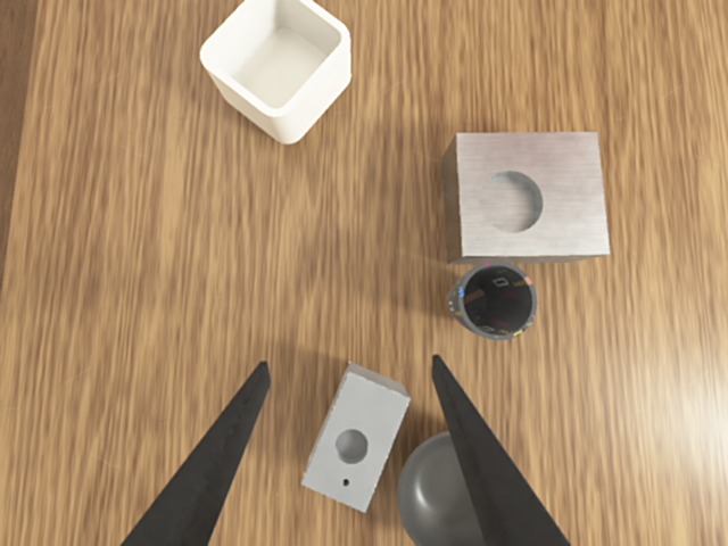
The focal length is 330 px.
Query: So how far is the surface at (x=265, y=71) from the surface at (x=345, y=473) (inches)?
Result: 13.0 inches.
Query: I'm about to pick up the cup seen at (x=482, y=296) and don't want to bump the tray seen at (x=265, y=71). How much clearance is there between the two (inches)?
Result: 7.0 inches.
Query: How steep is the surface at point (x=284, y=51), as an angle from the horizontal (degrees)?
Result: 0 deg.
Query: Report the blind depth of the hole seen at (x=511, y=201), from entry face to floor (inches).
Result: 0.4 inches.
